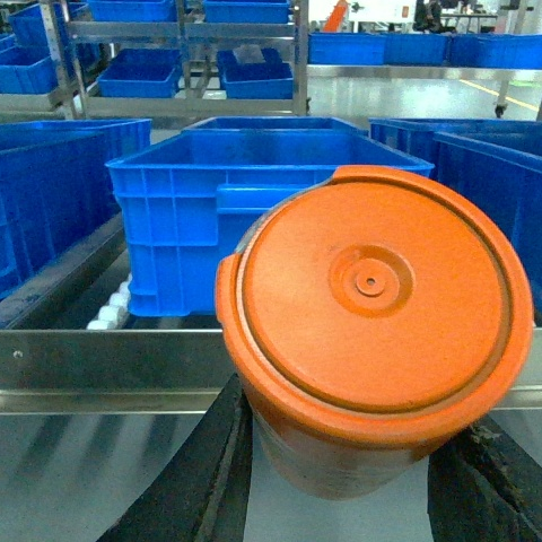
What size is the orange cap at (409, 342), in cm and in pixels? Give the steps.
True size ≈ 4.1 cm
Edge pixels: (274, 211), (482, 413)
Size in the image = √((482 − 274)² + (413 − 211)²) = 290 px
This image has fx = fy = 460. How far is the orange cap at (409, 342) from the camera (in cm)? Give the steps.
Distance = focal length × true size ÷ size in the image = 460 × 4.1 ÷ 290 = 6.5 cm
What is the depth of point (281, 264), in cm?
6.6
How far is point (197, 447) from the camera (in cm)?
7.3
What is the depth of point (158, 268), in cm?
46.6
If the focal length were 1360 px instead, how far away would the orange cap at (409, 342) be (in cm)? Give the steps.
Distance = focal length × true size ÷ size in the image = 1360 × 4.1 ÷ 290 = 19.2 cm
